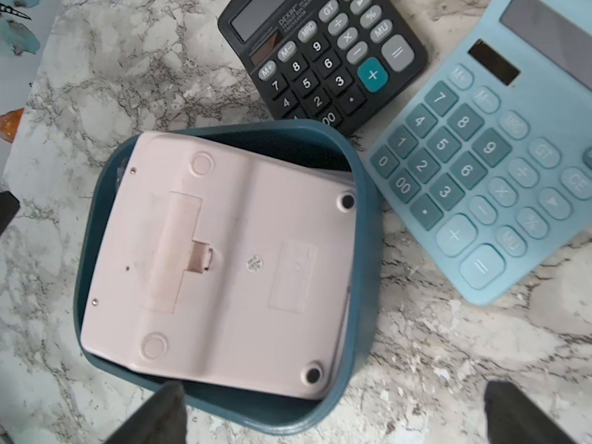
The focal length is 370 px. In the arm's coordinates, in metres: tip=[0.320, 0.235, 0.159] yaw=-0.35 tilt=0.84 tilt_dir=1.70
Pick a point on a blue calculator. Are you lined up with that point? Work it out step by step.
Blue calculator: at (540, 138)
Where the gripper would land if it went straight down: (441, 348)
Error right in the picture ≈ 0.064 m
Error up in the picture ≈ 0.105 m
Picture right, in the arm's axes = (cos(yaw), sin(yaw)) = (cos(-0.35), sin(-0.35)) = (0.939, -0.343)
Picture up, in the arm's axes = (-sin(yaw), cos(yaw)) = (0.343, 0.939)
Move = error right * picture right + error up * picture up = 0.064 * (0.939, -0.343) + 0.105 * (0.343, 0.939) = (0.096, 0.077) m
New position = tip + move = (0.320, 0.235) + (0.096, 0.077) = (0.416, 0.312) m
Length of the move = sqrt(0.096^2 + 0.077^2) = 0.123 m
Lined up (within 0.02 m)? 0.123 >= 0.02, so no
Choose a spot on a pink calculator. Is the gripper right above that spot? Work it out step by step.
Pink calculator: at (229, 258)
Where the gripper would land if it went straight down: (441, 348)
Error right in the picture ≈ -0.086 m
Error up in the picture ≈ 0.044 m
Picture right, in the arm's axes = (cos(yaw), sin(yaw)) = (cos(-0.35), sin(-0.35)) = (0.939, -0.343)
Picture up, in the arm's axes = (-sin(yaw), cos(yaw)) = (0.343, 0.939)
Move = error right * picture right + error up * picture up = -0.086 * (0.939, -0.343) + 0.044 * (0.343, 0.939) = (-0.066, 0.071) m
New position = tip + move = (0.320, 0.235) + (-0.066, 0.071) = (0.254, 0.306) m
Length of the move = sqrt((-0.066)^2 + 0.071^2) = 0.097 m
Lined up (within 0.02 m)? 0.097 >= 0.02, so no
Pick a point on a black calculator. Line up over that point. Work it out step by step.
Black calculator: at (325, 28)
Where the gripper would land if it went straight down: (441, 348)
Error right in the picture ≈ -0.066 m
Error up in the picture ≈ 0.212 m
Picture right, in the arm's axes = (cos(yaw), sin(yaw)) = (cos(-0.35), sin(-0.35)) = (0.939, -0.343)
Picture up, in the arm's axes = (-sin(yaw), cos(yaw)) = (0.343, 0.939)
Move = error right * picture right + error up * picture up = -0.066 * (0.939, -0.343) + 0.212 * (0.343, 0.939) = (0.011, 0.222) m
New position = tip + move = (0.320, 0.235) + (0.011, 0.222) = (0.331, 0.457) m
Length of the move = sqrt(0.011^2 + 0.222^2) = 0.222 m
Lined up to begin with (within 0.02 m)? 0.222 >= 0.02, so no
